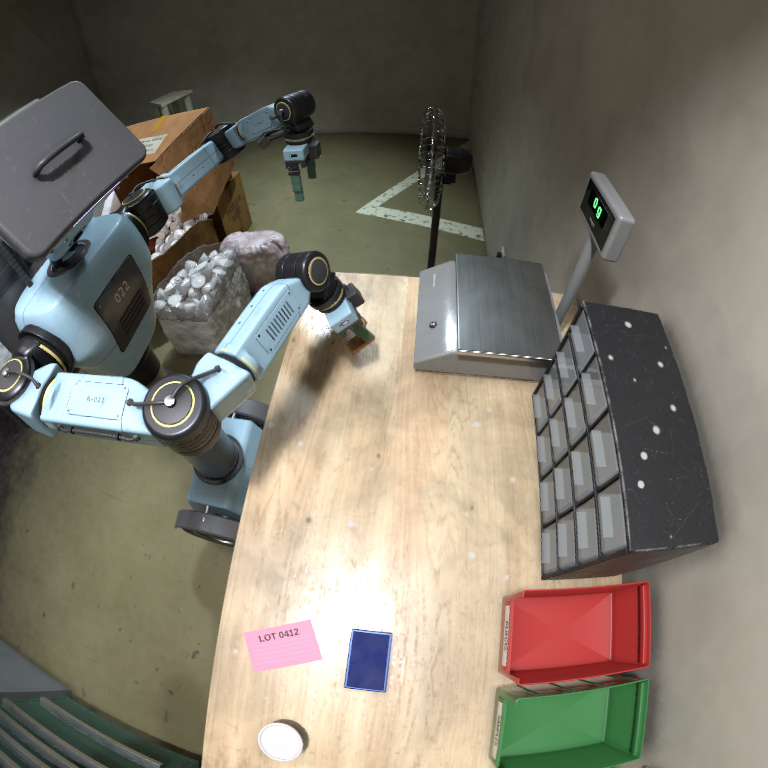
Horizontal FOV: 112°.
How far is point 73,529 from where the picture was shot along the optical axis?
1.436m

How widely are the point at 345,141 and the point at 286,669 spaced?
4.256 metres

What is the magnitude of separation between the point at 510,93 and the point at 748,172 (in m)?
1.922

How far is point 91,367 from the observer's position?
0.596 meters

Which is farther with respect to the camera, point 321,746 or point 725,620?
point 321,746

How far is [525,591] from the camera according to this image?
1.642 ft

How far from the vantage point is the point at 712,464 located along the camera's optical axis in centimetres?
42.2

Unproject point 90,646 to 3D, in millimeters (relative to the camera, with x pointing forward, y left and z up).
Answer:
(1137, 1327, -1187)

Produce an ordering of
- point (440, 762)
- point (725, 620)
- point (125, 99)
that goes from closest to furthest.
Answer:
point (725, 620), point (440, 762), point (125, 99)

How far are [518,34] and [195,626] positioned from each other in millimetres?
3188

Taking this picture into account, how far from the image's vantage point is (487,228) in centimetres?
247.4

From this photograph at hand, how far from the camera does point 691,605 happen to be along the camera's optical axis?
39.1 cm

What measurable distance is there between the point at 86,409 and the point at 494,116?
2798 mm

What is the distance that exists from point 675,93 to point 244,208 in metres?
2.686

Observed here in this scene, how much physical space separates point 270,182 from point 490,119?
192.5 cm

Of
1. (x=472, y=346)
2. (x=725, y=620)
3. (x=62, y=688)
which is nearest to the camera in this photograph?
(x=725, y=620)

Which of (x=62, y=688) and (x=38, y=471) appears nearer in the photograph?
(x=62, y=688)

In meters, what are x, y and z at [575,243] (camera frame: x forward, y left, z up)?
(1.003, -0.559, 0.410)

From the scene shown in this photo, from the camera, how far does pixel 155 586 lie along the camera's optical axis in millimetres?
1338

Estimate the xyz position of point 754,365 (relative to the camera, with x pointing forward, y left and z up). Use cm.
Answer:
(35.2, -48.6, 2.4)

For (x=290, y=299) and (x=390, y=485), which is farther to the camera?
(x=390, y=485)

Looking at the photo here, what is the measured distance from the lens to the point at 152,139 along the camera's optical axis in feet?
5.408

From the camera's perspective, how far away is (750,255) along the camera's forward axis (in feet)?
1.139
